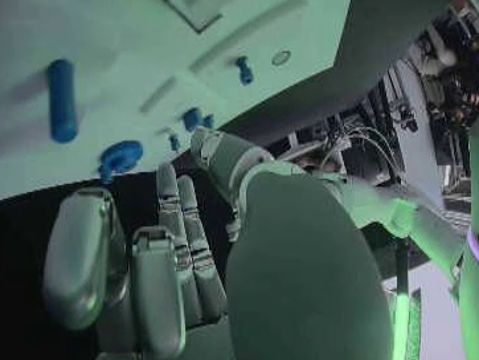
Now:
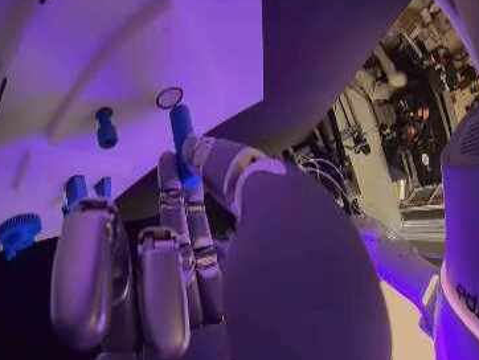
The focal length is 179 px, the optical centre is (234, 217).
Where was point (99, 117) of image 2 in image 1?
[239, 63]
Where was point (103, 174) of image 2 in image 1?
[210, 110]
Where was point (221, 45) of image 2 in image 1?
[320, 29]
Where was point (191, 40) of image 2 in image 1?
[306, 24]
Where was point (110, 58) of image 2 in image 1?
[263, 26]
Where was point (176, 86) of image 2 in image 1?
[287, 50]
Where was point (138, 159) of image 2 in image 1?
[237, 102]
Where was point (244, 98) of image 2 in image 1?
[320, 65]
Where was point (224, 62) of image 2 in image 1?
[318, 40]
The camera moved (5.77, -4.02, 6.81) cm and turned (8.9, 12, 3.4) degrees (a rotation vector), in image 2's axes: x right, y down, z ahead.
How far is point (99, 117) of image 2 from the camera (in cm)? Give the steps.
Same point in image 1: (239, 63)
Lens distortion: too large to triangulate
Depth by eye ≈ 9.4 cm
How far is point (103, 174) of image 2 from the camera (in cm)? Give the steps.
Same point in image 1: (210, 110)
Lens distortion: too large to triangulate
Depth by eye ≈ 16.7 cm
